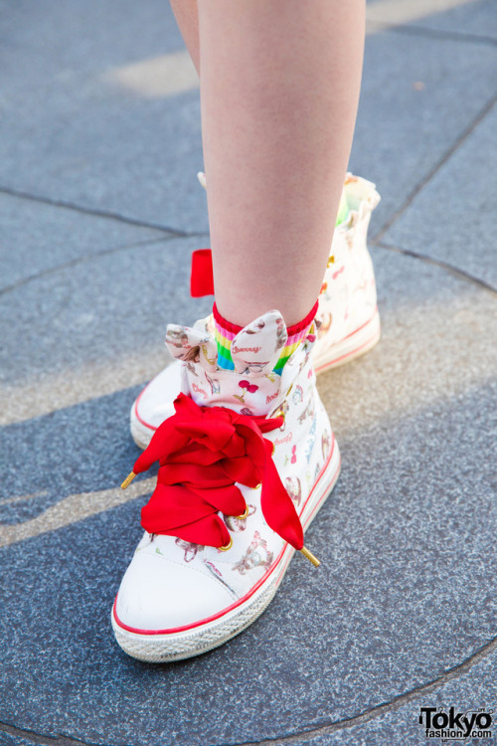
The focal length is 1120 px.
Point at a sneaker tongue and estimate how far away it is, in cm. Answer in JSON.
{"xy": [246, 359], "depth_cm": 74.5}
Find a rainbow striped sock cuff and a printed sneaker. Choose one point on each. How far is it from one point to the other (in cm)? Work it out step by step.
Rainbow striped sock cuff: pixel (233, 330), depth ≈ 76.7 cm
Printed sneaker: pixel (225, 493), depth ≈ 78.5 cm
Gap in the image plane ≈ 11.4 cm
Depth gap = 78.5 - 76.7 = 1.8 cm
Straight-line distance = sqrt(gap in the image plane^2 + depth gap^2) = sqrt(11.4^2 + 1.8^2) = 11.5 cm
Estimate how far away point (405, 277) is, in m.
1.145
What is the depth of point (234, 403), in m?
0.783
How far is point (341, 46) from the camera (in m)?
0.683
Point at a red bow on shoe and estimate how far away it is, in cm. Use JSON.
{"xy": [214, 475], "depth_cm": 78.9}
